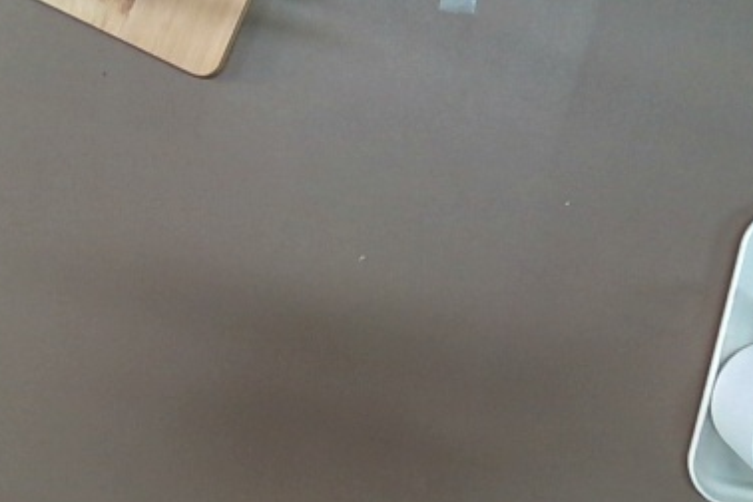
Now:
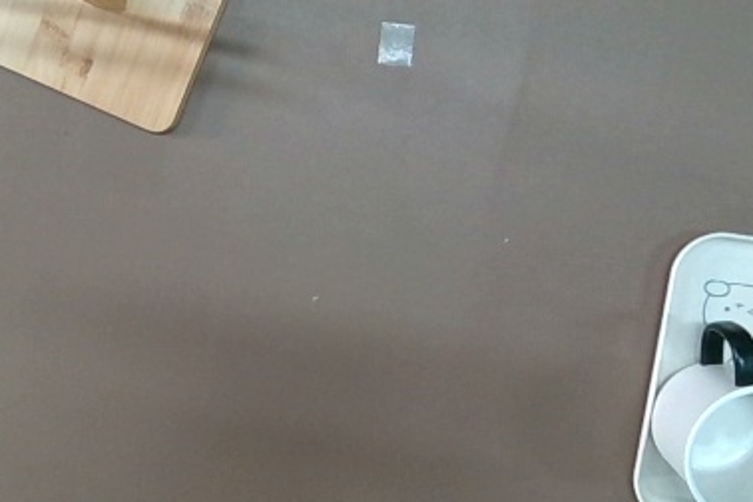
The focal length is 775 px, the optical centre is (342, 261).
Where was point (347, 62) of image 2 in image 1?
[406, 7]
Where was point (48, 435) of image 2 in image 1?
[79, 390]
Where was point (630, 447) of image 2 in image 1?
[687, 425]
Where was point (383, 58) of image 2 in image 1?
[444, 4]
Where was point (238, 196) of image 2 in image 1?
[284, 147]
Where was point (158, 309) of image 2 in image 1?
[196, 264]
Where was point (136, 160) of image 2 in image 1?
[178, 105]
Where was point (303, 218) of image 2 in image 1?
[353, 172]
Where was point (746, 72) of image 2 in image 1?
out of view
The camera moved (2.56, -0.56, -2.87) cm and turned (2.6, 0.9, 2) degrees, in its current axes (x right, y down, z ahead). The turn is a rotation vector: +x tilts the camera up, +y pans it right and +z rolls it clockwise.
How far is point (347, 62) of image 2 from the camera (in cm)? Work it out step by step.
Match in image 1: (406, 7)
Lens distortion: small
Corrected for the turn = (406, 7) rotated by (-2.6, -0.9, -2) degrees = (385, 44)
Shift in x = 385 − 347 = 38 px
Pixels from centre = 385 − 342 = 43 px
Depth = (focal length × move right − pixels from centre × move ahead) ÷ shift = (775 × 2.56 − 43 × (-2.87)) ÷ 38 = (1984 − (-123.41)) ÷ 38 = 2107.41 ÷ 38 = 55.5 cm
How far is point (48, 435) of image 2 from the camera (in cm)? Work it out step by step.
Match in image 1: (79, 390)
Lens distortion: small
Corrected for the turn = (79, 390) rotated by (-2.6, -0.9, -2) degrees = (68, 437)
Shift in x = 68 − 48 = 20 px
Pixels from centre = 68 − 342 = -274 px
Depth = (focal length × move right − pixels from centre × move ahead) ÷ shift = (775 × 2.56 − (-274) × (-2.87)) ÷ 20 = (1984 − 786.38) ÷ 20 = 1197.62 ÷ 20 = 59.9 cm
